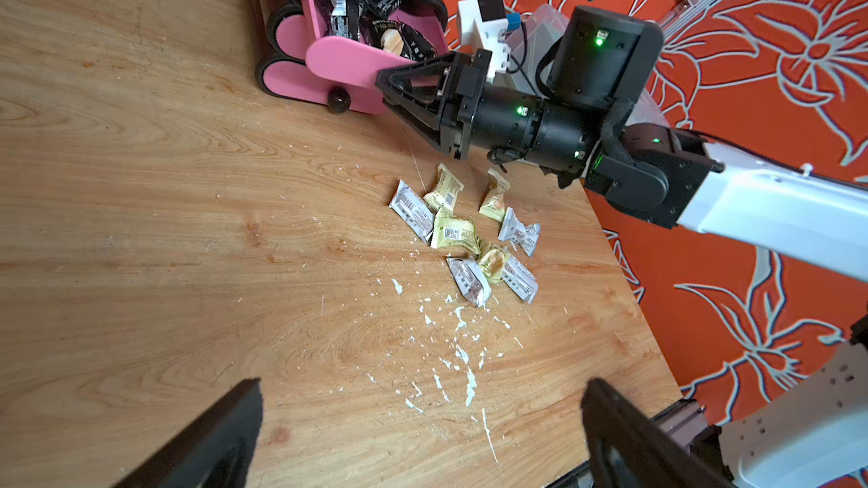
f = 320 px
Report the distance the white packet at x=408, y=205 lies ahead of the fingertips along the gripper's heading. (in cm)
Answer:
32.1 cm
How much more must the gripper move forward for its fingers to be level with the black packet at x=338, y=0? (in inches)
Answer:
12.6 in
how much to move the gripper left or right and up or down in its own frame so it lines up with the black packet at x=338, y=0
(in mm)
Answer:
Left: 82 mm, up: 120 mm
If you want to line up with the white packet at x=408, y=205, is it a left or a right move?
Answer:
Left
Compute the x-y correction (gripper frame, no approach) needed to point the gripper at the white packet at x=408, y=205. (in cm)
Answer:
Left: 1.3 cm, down: 9.7 cm
